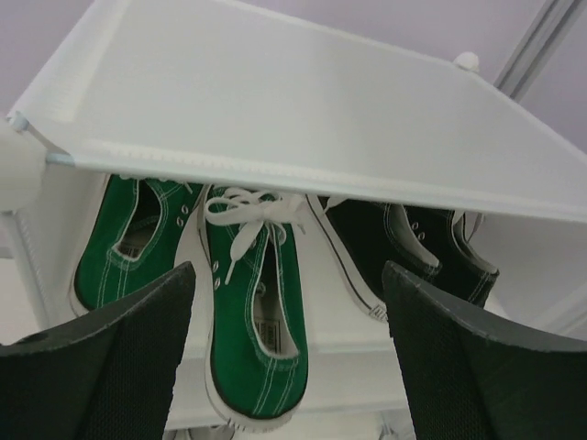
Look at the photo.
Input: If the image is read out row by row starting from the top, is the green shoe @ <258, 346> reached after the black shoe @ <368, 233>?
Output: yes
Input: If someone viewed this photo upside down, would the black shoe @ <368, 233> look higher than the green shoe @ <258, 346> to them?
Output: no
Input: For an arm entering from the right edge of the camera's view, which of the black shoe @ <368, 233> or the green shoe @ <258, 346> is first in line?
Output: the black shoe
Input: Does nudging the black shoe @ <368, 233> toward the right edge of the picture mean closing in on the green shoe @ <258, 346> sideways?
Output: no
